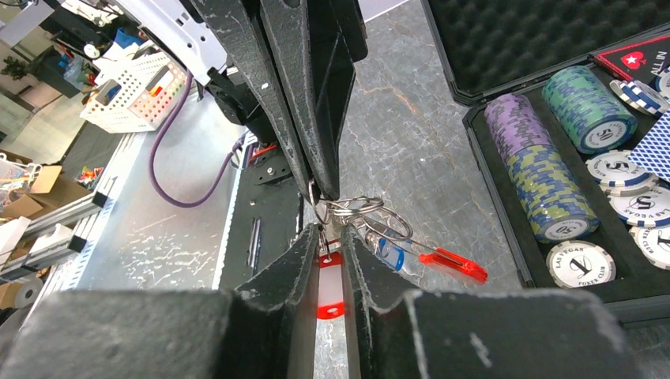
Which is further off, the point at (263, 230) or the point at (122, 37)?

The point at (122, 37) lies farther out.

How far away from the viewer does the point at (253, 291) sit?

7.7 centimeters or so.

What is the distance between the camera and the point at (45, 130)?

431.9 centimeters from the camera.

